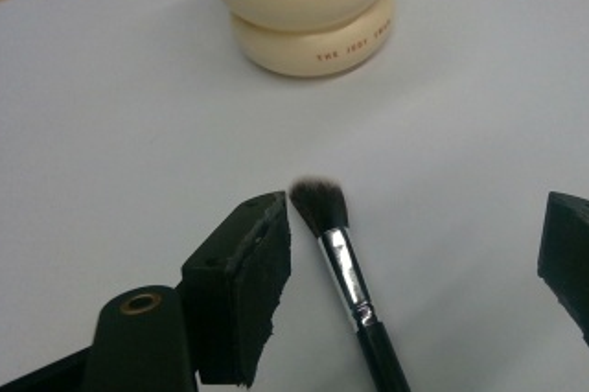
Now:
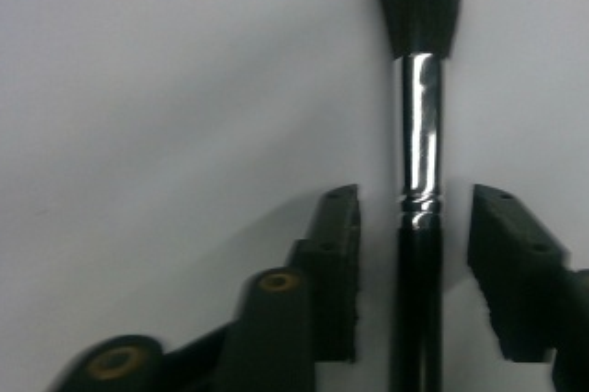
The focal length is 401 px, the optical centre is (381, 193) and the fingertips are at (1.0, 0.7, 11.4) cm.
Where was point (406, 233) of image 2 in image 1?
[361, 332]
